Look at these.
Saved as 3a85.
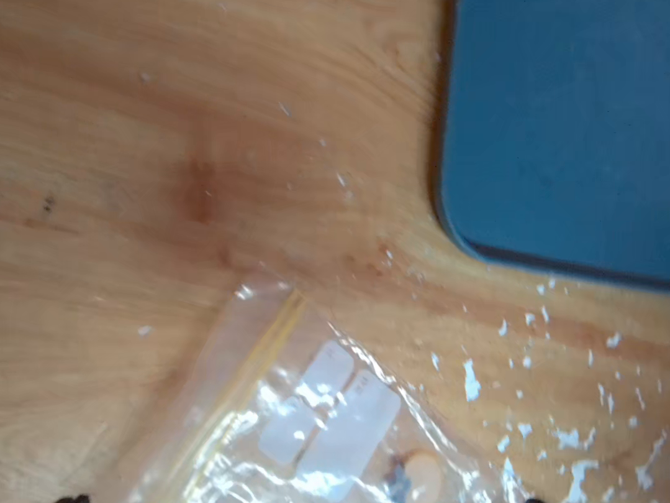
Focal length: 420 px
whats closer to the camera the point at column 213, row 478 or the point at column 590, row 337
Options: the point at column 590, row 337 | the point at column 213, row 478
the point at column 213, row 478

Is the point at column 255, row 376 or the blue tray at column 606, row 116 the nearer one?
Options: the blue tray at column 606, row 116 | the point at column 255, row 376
the point at column 255, row 376

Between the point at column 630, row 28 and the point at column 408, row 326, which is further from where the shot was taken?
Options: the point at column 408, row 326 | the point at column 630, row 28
the point at column 630, row 28

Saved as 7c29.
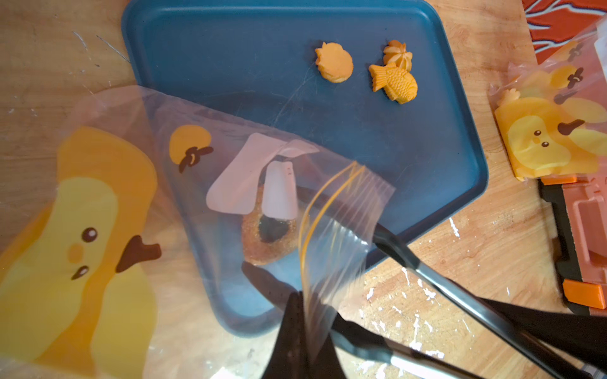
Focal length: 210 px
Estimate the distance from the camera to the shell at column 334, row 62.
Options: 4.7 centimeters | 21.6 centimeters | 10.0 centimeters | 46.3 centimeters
21.6 centimeters

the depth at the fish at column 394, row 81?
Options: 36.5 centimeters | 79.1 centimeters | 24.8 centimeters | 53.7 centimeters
24.8 centimeters

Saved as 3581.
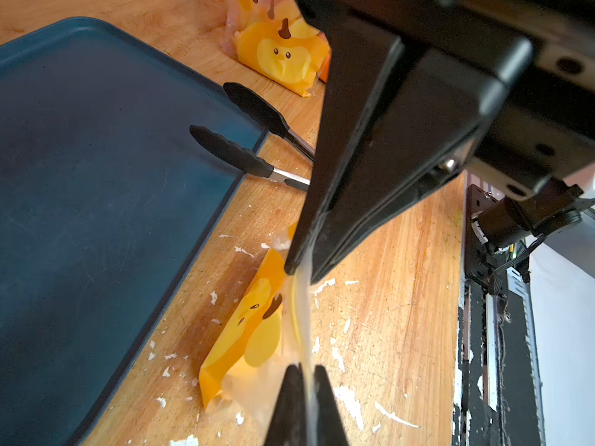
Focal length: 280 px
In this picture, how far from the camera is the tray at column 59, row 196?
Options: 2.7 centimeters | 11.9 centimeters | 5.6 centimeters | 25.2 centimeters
25.2 centimeters

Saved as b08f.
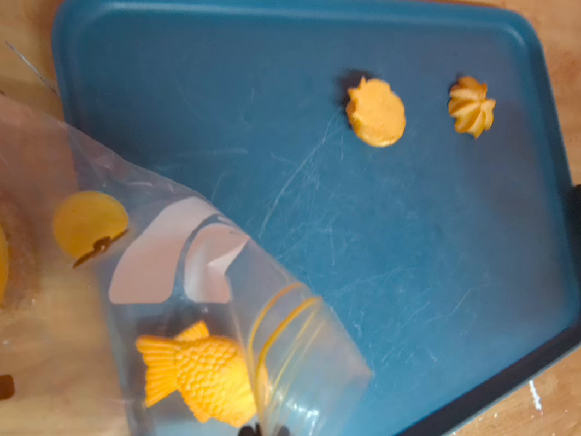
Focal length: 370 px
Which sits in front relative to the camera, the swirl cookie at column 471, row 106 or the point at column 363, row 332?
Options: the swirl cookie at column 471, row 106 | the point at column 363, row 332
the point at column 363, row 332

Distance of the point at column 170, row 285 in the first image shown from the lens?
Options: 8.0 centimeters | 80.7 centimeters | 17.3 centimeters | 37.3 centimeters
17.3 centimeters

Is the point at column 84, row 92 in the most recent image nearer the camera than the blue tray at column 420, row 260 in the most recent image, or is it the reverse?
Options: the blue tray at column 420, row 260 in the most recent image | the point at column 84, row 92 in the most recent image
the point at column 84, row 92 in the most recent image

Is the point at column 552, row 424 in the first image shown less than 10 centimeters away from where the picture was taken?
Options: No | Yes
No

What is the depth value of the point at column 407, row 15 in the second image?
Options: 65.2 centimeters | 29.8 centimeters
29.8 centimeters

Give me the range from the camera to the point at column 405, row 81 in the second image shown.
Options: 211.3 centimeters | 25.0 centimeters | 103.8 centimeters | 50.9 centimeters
25.0 centimeters

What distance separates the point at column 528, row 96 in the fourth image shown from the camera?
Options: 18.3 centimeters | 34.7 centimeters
34.7 centimeters

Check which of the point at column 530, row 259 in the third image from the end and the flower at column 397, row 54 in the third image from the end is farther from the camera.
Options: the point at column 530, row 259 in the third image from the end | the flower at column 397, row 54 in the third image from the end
the point at column 530, row 259 in the third image from the end

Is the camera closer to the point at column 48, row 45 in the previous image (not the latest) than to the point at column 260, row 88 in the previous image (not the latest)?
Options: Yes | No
Yes

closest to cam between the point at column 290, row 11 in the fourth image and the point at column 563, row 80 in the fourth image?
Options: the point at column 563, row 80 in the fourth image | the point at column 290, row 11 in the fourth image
the point at column 290, row 11 in the fourth image

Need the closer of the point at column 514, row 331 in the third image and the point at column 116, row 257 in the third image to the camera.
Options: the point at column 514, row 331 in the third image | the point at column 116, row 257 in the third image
the point at column 116, row 257 in the third image

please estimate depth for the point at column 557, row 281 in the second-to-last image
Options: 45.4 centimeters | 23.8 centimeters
45.4 centimeters

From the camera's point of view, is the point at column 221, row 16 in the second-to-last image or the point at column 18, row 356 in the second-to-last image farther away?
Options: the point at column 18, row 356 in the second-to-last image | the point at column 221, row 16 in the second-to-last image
the point at column 221, row 16 in the second-to-last image

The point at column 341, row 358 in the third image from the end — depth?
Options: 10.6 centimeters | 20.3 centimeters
20.3 centimeters

